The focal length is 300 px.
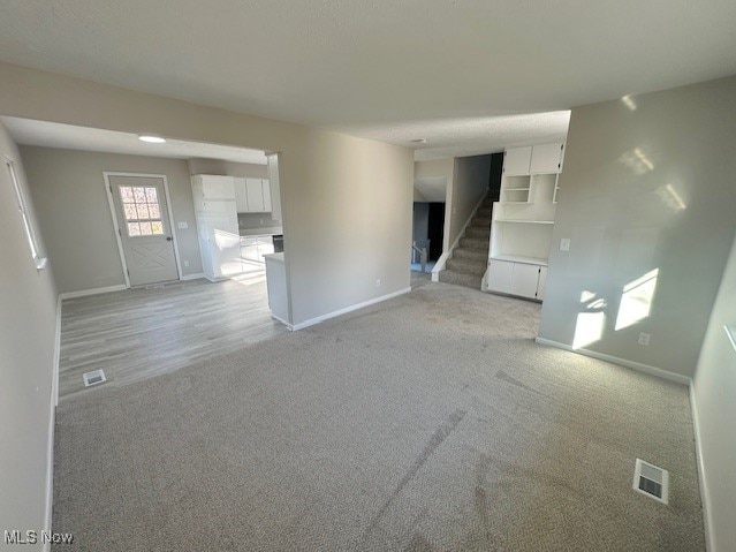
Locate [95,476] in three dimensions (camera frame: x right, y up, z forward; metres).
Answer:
(-1.59, -1.16, 1.75)

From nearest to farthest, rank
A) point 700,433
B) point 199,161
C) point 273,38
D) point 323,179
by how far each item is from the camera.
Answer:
point 273,38 < point 700,433 < point 323,179 < point 199,161

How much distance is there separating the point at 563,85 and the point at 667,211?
4.56 feet

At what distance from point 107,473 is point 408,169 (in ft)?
15.6

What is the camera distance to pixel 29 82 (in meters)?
1.90

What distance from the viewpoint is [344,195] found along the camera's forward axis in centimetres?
404

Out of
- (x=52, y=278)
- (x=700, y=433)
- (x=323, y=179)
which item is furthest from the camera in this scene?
(x=52, y=278)

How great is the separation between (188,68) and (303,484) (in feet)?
8.73

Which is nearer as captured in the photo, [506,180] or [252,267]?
[506,180]

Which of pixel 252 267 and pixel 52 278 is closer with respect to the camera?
pixel 52 278

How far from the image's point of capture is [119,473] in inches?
69.8

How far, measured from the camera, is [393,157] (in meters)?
4.59

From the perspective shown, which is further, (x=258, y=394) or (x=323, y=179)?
(x=323, y=179)

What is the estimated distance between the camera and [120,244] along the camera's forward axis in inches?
212

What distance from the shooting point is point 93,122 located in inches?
84.6

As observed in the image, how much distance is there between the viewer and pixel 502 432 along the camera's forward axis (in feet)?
6.79

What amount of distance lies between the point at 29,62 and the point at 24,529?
2.49 meters

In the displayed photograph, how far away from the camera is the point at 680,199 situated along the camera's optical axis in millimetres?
2446

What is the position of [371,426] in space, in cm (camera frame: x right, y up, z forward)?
(2, -107, 214)

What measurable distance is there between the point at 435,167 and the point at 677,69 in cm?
420

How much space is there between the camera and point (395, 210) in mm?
4849

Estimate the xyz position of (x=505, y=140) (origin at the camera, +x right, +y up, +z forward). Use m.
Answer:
(1.91, 1.89, 4.18)

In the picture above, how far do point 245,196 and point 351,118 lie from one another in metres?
4.07
